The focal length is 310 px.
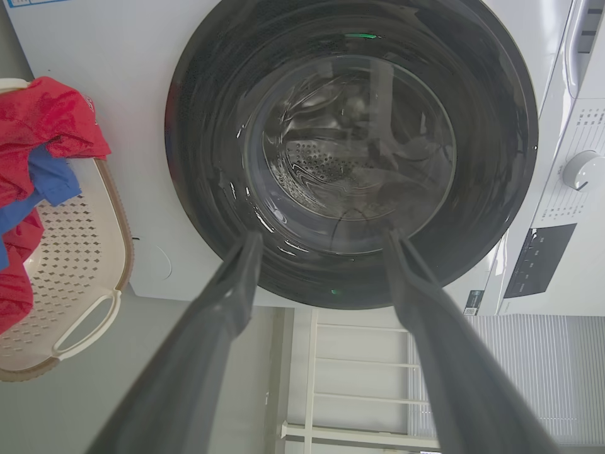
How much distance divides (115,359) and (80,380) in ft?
0.273

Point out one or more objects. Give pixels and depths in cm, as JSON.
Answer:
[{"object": "door", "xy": [199, 158], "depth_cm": 44.0}]

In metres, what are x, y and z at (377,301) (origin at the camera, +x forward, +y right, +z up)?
(0.513, 0.125, -0.126)

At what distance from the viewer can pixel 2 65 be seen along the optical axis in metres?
0.447

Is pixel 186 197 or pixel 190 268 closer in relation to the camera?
pixel 186 197

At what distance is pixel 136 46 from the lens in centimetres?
41.6

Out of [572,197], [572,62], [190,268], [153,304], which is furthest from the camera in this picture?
[153,304]

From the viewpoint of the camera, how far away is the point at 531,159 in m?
0.353

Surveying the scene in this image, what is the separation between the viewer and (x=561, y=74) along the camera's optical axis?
328mm

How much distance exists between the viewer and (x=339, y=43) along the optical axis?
1.154 ft

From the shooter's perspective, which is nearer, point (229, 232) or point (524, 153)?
point (524, 153)

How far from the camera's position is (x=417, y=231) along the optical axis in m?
0.471

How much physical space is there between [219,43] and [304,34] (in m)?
0.098

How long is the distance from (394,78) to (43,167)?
1.488 ft

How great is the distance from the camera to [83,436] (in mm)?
608

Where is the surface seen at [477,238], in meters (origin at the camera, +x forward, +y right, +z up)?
(0.422, 0.252, -0.016)

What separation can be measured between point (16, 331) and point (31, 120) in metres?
0.271

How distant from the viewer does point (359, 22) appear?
32.6cm
